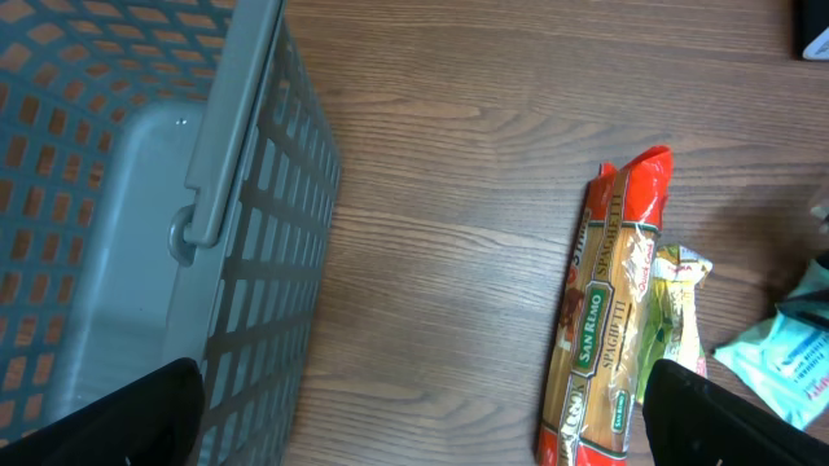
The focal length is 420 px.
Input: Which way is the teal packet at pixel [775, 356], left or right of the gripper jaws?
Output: right
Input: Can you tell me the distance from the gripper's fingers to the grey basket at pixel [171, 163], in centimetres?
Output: 44.8 centimetres
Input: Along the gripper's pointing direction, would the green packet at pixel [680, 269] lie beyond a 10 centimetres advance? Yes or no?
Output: yes
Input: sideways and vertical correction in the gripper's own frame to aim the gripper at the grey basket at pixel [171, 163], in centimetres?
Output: left by 26.1 centimetres and down by 5.6 centimetres
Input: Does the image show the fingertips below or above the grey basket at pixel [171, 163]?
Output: below
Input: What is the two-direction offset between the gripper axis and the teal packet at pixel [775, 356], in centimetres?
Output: right by 30.1 centimetres and down by 17.4 centimetres
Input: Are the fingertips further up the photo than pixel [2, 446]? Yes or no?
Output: yes
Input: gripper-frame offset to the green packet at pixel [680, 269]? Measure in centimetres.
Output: right by 21.7 centimetres, down by 10.5 centimetres and forward by 22.5 centimetres
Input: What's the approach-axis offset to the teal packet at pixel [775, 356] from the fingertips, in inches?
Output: 7.8 inches
